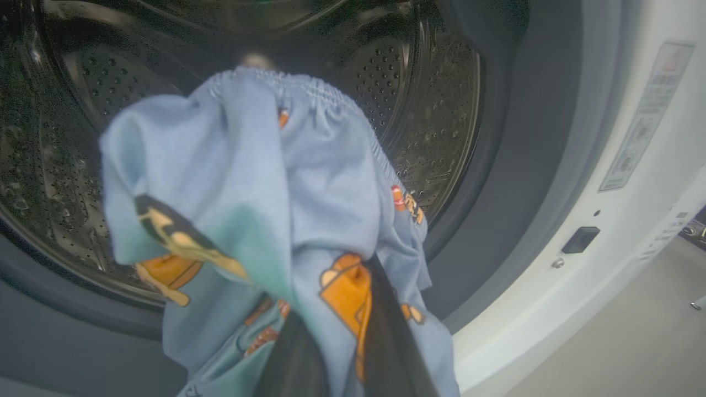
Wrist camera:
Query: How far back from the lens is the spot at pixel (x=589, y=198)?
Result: about 14.8 cm
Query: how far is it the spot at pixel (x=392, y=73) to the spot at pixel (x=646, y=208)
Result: about 34.7 cm
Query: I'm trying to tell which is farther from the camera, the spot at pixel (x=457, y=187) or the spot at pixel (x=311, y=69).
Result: the spot at pixel (x=311, y=69)
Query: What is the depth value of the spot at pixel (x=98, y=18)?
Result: about 28.8 cm
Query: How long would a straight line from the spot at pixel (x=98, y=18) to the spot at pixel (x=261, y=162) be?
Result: about 40.8 cm
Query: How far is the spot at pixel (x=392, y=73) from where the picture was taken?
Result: about 40.7 cm
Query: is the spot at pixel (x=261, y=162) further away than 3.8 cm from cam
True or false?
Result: true
